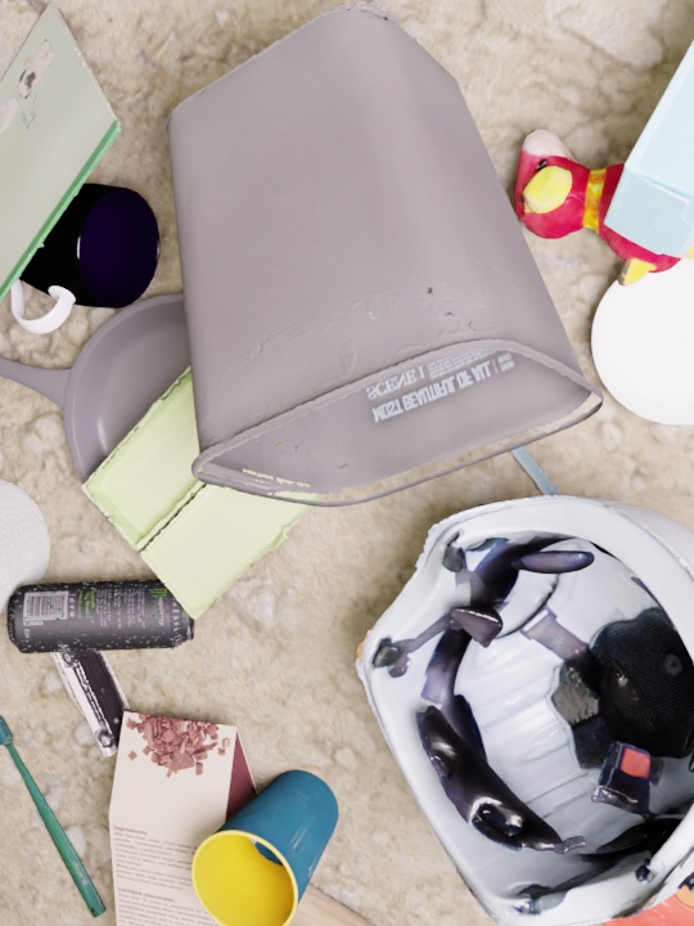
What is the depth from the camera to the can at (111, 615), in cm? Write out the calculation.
Edge pixels: (7, 628), (193, 620)
Actual size across the line of sight ≈ 14.1 cm
Apparent size = √((193 − 7)² + (628 − 620)²) = 186 px
Focal length ≈ 1180 px
Distance from the camera = focal length × actual size ÷ apparent size = 1180 × 14.1 ÷ 186 = 89.5 cm
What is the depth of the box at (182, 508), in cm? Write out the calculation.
Edge pixels: (132, 428), (253, 566)
Actual size across the line of sight ≈ 12.9 cm
Apparent size = √((253 − 132)² + (566 − 428)²) = 184 px
Distance from the camera = focal length × actual size ÷ apparent size = 1180 × 12.9 ÷ 184 = 82.7 cm
